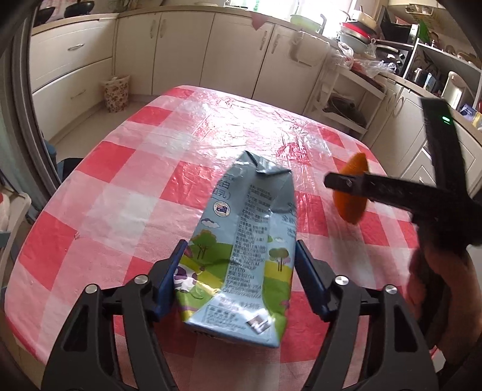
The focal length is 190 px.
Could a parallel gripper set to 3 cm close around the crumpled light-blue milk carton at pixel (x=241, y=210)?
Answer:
No.
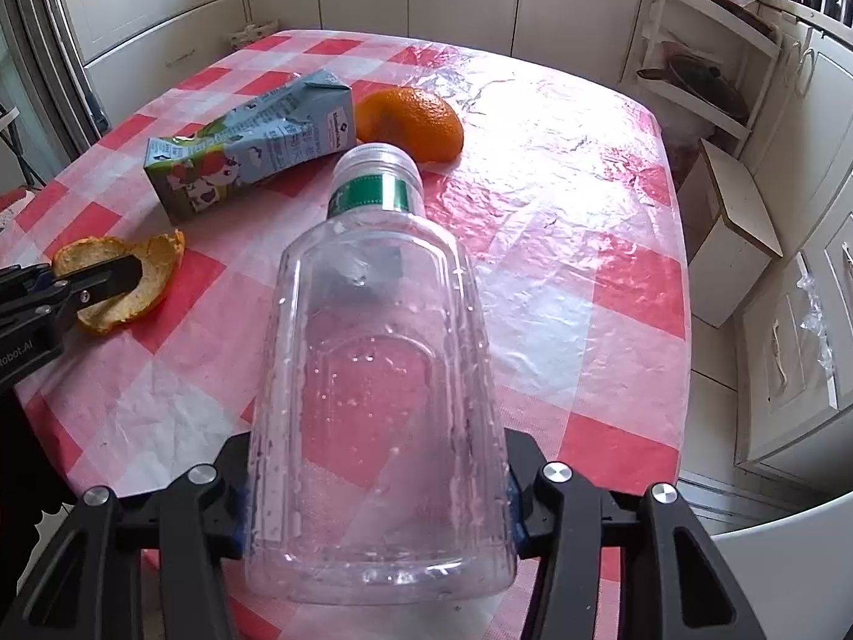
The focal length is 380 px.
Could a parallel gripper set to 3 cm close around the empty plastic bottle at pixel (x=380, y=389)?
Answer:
No.
